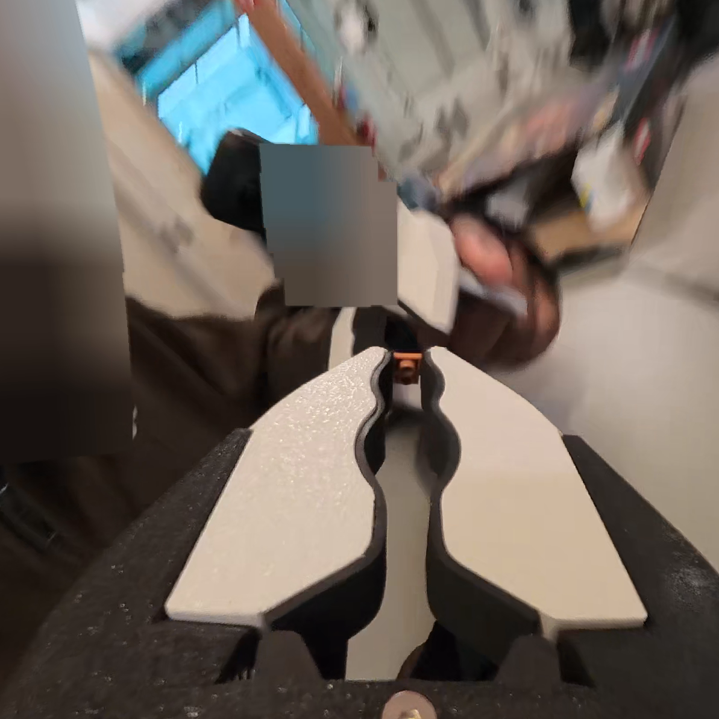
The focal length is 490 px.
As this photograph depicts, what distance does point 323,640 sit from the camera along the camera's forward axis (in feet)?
0.231

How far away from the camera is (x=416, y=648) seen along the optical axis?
0.731 ft

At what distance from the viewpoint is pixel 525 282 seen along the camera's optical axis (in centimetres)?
23.5

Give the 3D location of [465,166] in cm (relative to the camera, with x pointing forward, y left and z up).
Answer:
(64.0, -14.4, 25.1)

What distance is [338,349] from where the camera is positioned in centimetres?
22.3

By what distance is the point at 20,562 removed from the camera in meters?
0.235

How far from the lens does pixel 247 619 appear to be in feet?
0.208

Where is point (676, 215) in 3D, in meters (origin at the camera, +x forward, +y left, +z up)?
(0.382, -0.264, 0.118)

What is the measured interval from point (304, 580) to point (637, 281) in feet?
1.190

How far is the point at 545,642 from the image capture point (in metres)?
0.057

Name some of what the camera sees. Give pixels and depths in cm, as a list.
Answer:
- small orange brick (407, 364): 12.9 cm

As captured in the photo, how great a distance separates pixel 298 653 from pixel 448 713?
1.9cm

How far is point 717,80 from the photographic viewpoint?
0.560 meters

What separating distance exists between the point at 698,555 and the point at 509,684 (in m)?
0.038

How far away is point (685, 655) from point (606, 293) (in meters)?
0.350
